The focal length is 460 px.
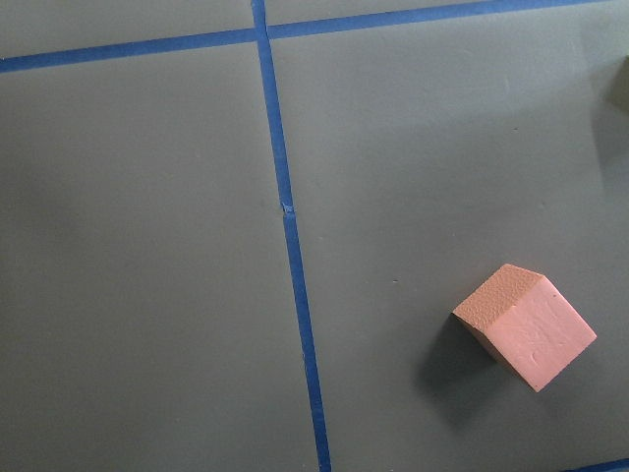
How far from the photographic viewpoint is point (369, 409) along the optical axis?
37.2 centimetres

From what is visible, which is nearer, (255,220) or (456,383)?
(255,220)

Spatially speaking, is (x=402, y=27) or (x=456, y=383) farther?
(x=456, y=383)

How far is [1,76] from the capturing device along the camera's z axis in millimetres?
329

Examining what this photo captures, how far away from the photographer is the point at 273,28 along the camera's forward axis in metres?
0.34

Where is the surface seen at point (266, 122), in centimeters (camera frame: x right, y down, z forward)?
(-3.7, -8.8, 34.7)

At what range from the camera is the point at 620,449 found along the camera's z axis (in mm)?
393

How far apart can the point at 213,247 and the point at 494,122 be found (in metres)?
0.24

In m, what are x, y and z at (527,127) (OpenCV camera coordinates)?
(0.169, -0.089, 0.364)

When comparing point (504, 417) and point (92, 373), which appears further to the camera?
point (504, 417)

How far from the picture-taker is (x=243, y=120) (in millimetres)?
346

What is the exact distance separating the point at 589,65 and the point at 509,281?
7.35 inches

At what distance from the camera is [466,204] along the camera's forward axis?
36.5 centimetres

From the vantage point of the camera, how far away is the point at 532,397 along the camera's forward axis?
0.38 meters

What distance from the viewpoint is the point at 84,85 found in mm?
334

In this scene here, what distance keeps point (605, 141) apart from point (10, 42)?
1.515ft

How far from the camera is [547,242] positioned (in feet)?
1.22

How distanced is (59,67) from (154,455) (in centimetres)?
30.4

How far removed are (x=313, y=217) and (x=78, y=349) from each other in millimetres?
206

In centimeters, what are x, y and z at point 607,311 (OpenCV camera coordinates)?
(24.5, 6.1, 38.2)

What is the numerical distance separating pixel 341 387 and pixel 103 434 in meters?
0.19
